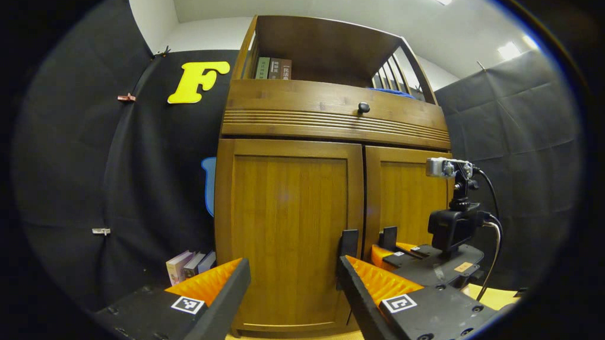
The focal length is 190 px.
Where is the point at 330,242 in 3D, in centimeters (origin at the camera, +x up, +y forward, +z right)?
(-15.6, 33.4, 5.4)

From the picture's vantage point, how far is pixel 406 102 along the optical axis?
1.330ft

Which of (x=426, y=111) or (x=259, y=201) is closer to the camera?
(x=259, y=201)

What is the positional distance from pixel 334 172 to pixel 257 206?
15.7 cm

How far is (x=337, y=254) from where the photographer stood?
0.332 meters

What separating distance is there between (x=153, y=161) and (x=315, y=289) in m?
0.811

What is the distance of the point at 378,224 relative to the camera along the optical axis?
347 mm

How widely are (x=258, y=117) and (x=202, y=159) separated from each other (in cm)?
49.9

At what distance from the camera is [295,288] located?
31.3 cm

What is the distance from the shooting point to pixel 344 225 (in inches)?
13.48

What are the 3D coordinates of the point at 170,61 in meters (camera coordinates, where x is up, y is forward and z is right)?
(0.714, 0.720, -0.745)

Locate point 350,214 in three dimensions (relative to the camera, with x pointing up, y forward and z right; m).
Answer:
(-0.096, 0.344, 0.092)

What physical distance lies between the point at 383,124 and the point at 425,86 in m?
0.317

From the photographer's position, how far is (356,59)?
2.350 feet

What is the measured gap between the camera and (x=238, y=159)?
0.329 metres

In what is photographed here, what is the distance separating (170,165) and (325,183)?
679mm

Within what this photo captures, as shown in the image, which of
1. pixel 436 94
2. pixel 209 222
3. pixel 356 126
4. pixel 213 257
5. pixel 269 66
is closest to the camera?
pixel 356 126

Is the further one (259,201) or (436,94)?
(436,94)

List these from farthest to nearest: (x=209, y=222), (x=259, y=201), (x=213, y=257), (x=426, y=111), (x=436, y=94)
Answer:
(x=436, y=94), (x=209, y=222), (x=213, y=257), (x=426, y=111), (x=259, y=201)

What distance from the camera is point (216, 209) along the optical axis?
0.996 feet

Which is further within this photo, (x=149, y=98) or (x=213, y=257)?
(x=149, y=98)

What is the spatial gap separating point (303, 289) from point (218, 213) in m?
0.243

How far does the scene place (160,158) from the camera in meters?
0.650
